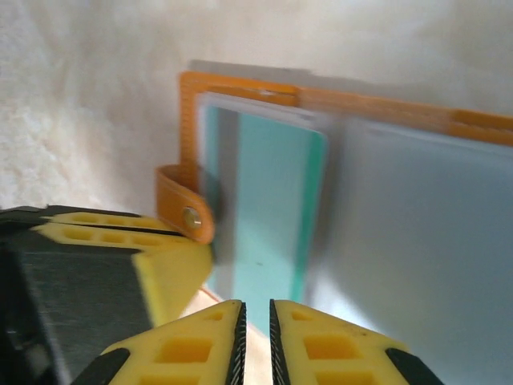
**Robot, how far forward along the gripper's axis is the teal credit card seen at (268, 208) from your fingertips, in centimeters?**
Approximately 2.8 centimeters.

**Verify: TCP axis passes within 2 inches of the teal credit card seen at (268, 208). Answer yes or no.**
yes

